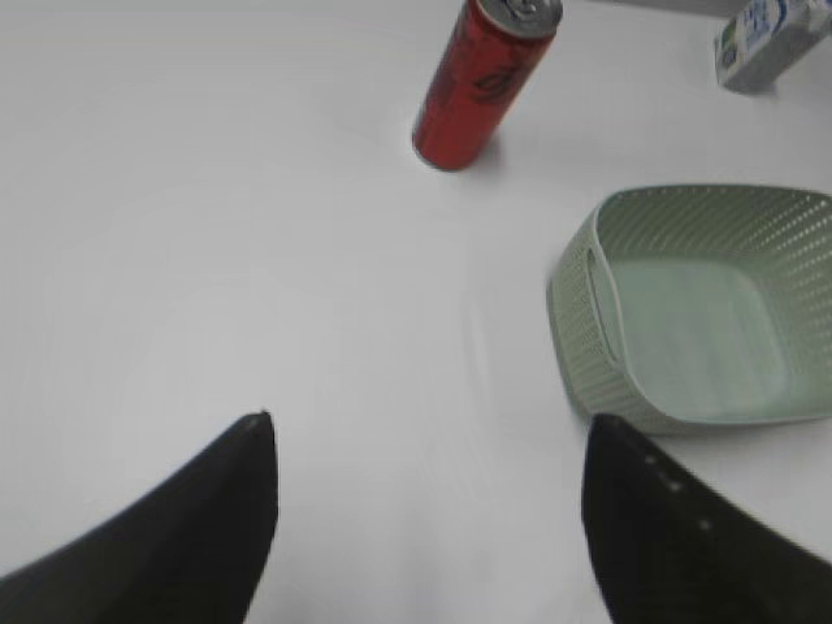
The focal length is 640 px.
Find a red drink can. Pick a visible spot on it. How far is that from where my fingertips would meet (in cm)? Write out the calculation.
Where the fingertips would meet: pixel (431, 466), depth ≈ 12.0 cm
Red drink can: pixel (501, 38), depth ≈ 35.7 cm
Forward = object depth - fingertip depth = 35.7 - 12.0 = 23.7 cm
Right of the fingertips ≈ 4.3 cm
Down from the fingertips ≈ -17.5 cm
Distance = sqrt(forward^2 + right^2 + down^2) = sqrt(23.7^2 + 4.3^2 + (-17.5)^2) = 29.8 cm
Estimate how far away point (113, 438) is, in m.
0.36
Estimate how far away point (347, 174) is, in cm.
45.8
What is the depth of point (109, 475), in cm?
34.9
